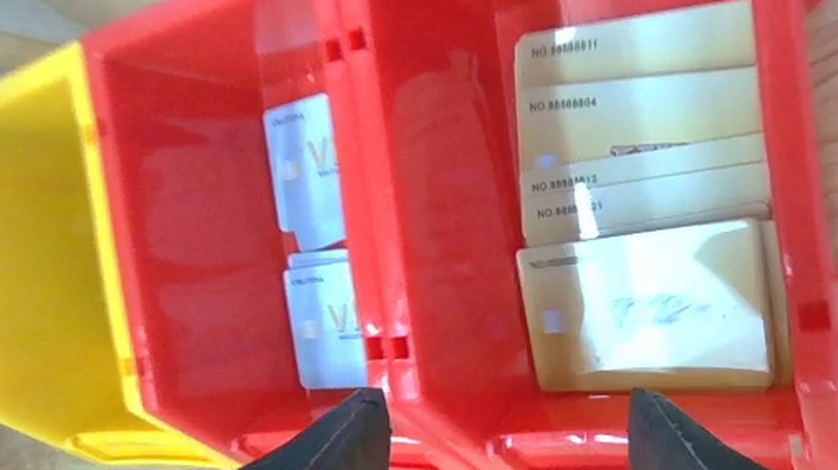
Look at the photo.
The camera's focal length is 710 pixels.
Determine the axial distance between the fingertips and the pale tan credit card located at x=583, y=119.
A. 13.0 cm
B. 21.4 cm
A. 13.0 cm
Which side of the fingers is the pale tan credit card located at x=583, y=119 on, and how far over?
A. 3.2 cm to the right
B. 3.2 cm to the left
A. 3.2 cm to the right
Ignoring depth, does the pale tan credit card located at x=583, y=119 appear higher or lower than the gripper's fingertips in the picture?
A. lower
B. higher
B. higher
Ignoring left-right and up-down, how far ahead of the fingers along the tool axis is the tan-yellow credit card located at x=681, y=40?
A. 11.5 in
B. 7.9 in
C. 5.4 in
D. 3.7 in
C. 5.4 in
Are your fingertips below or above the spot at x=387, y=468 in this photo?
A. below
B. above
B. above
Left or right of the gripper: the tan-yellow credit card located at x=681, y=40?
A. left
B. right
B. right
